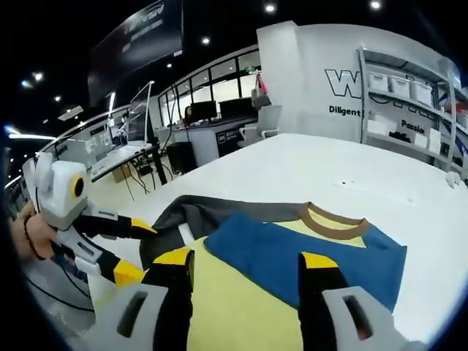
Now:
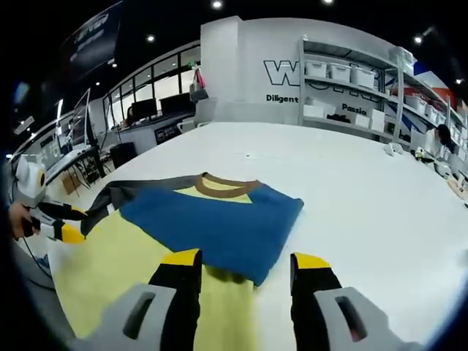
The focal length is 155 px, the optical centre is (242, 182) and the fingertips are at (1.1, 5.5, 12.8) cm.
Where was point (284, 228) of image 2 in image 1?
[396, 280]
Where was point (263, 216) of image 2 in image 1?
[378, 265]
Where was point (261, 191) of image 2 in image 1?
[372, 233]
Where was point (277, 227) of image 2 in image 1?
[392, 280]
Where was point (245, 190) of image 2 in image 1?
[358, 231]
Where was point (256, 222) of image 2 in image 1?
[374, 272]
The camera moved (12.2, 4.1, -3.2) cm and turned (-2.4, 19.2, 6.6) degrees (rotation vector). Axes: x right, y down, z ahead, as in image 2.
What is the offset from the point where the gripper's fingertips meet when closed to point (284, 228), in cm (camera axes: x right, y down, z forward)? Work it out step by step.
In image 1: (396, 280)
Lens distortion: too large to triangulate
Estimated depth ≈ 19.0 cm
Right of the camera ≈ 5.3 cm
Down from the camera ≈ 5.9 cm
From the fingertips = (right, down, depth) − fingertips = (5.3, 5.9, 19.0) − (1.1, 5.5, 12.8) = (4.2, 0.4, 6.2) cm
Between the fingers? no
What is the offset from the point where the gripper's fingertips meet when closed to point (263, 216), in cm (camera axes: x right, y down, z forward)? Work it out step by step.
In image 1: (378, 265)
Lens distortion: too large to triangulate
Estimated depth ≈ 22.7 cm
Right of the camera = (x − centre x) × depth ÷ focal length = (263 − 242) × 22.7 ÷ 155 = 3.1 cm
Down from the camera = (y − centre y) × depth ÷ focal length = (216 − 182) × 22.7 ÷ 155 = 5.0 cm
From the fingertips = (right, down, depth) − fingertips = (3.1, 5.0, 22.7) − (1.1, 5.5, 12.8) = (2.0, -0.5, 9.9) cm
Between the fingers? no
